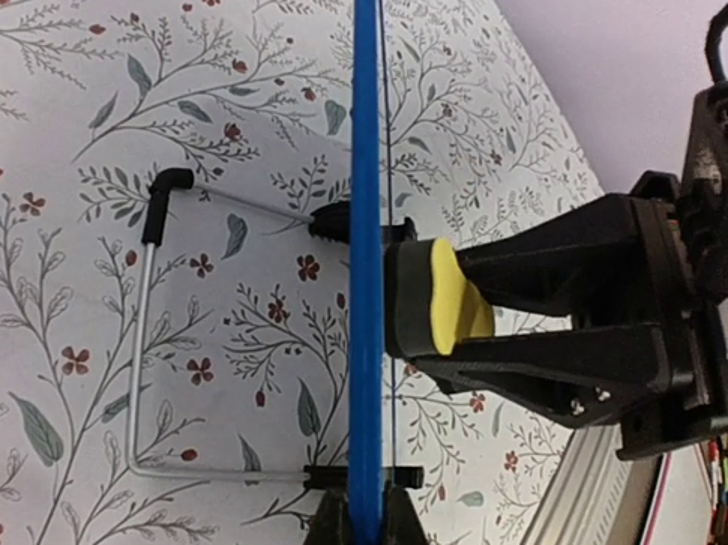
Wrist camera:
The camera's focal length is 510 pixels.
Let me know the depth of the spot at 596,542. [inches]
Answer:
~17.0 inches.
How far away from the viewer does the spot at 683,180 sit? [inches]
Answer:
~4.9 inches.
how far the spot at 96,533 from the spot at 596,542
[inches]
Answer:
~18.0 inches.
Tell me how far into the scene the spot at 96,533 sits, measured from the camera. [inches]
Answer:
~7.2 inches.
